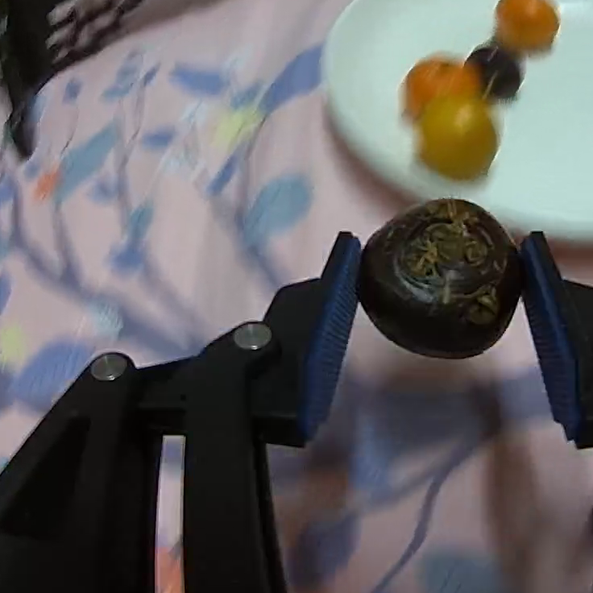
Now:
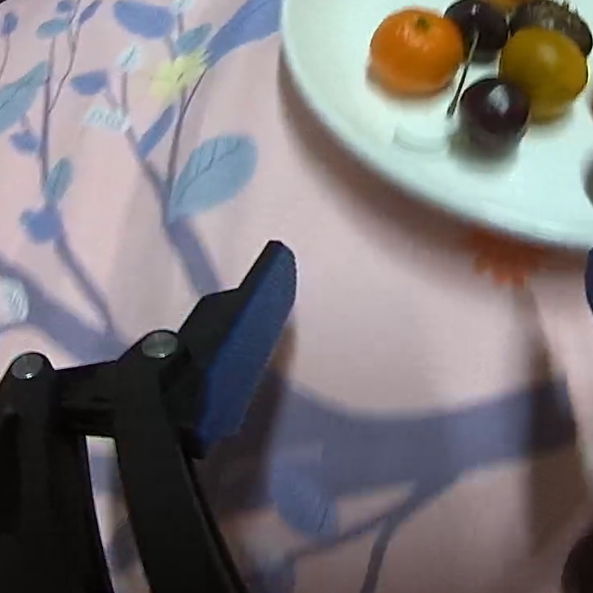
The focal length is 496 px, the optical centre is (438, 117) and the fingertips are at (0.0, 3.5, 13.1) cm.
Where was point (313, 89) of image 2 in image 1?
[358, 132]
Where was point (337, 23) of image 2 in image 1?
[372, 74]
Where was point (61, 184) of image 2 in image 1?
[143, 224]
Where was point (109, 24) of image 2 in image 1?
[169, 86]
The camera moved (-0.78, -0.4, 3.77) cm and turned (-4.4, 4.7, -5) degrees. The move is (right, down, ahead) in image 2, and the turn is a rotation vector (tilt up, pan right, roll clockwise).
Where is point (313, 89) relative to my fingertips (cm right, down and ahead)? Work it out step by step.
Match in image 1: (358, 132)
Lens distortion: small
Without the rotation = (358, 132) rotated by (4.4, -4.7, 5) degrees = (316, 85)
Shift in y = 85 − 89 = -4 px, too small to triangulate
Depth ≈ 16.7 cm
Right of the camera = (x − centre x) × depth / focal length = (313 − 438) × 16.7 / 496 = -4.2 cm
Down from the camera = (y − centre y) × depth / focal length = (89 − 117) × 16.7 / 496 = -0.9 cm
Offset = (right, down, depth) − fingertips = (-4.2, -0.9, 16.7) − (0.0, 3.5, 13.1) = (-4.2, -4.4, 3.6) cm
Between the fingers? no
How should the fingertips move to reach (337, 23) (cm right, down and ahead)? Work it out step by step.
Match in image 1: (372, 74)
Lens distortion: small
Without the rotation = (372, 74) rotated by (4.4, -4.7, 5) degrees = (335, 27)
Shift in y = 27 − 23 = 4 px, too small to triangulate
Depth ≈ 22.5 cm
Right of the camera ≈ -4.7 cm
Down from the camera ≈ -4.4 cm
Offset = (right, down, depth) − fingertips = (-4.7, -4.4, 22.5) − (0.0, 3.5, 13.1) = (-4.7, -7.9, 9.4) cm
Between the fingers? no
